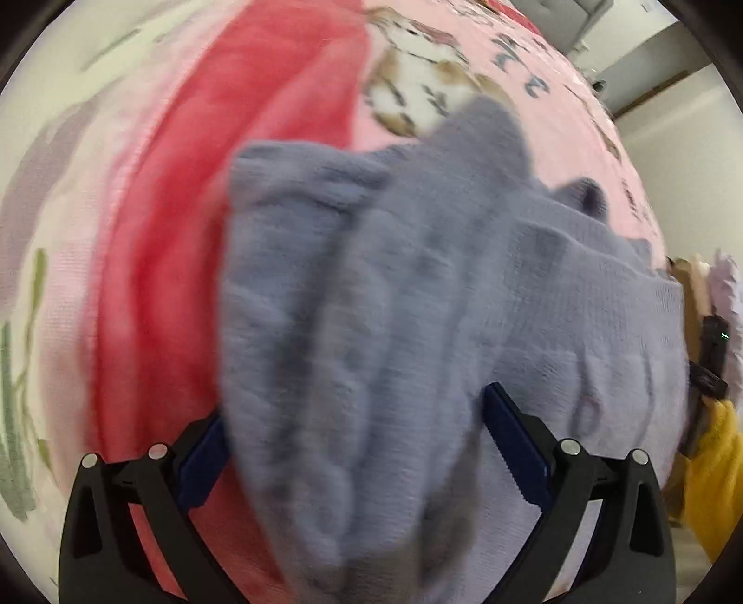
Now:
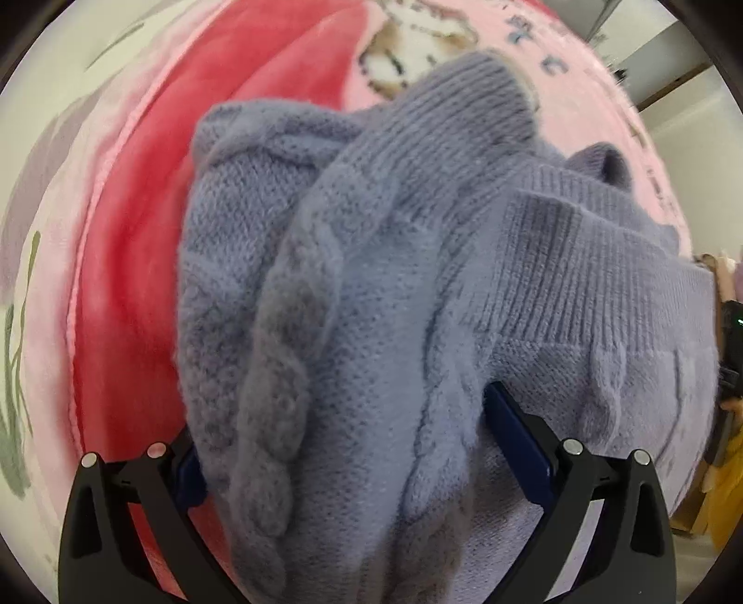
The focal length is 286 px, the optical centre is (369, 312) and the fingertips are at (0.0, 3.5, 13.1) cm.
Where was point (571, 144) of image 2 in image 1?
[552, 168]
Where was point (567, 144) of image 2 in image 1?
[549, 168]
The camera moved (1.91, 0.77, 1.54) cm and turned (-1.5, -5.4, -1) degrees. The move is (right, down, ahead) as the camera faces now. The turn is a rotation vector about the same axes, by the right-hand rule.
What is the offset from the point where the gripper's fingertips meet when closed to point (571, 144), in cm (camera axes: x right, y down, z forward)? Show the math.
Match in image 1: (552, 168)
Lens distortion: too large to triangulate
Depth by eye ≈ 17.6 cm
Right of the camera ≈ 18.3 cm
Down from the camera ≈ -15.2 cm
Offset = (right, down, depth) - fingertips = (18.3, -15.2, 17.6) - (0.0, 3.5, 13.1) = (18.3, -18.7, 4.5) cm
Between the fingers? no
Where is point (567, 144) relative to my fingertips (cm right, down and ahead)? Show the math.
Match in image 1: (549, 168)
Lens distortion: too large to triangulate
Depth by eye ≈ 17.4 cm
Right of the camera ≈ 17.5 cm
Down from the camera ≈ -14.9 cm
Offset = (right, down, depth) - fingertips = (17.5, -14.9, 17.4) - (0.0, 3.5, 13.1) = (17.5, -18.4, 4.3) cm
Between the fingers? no
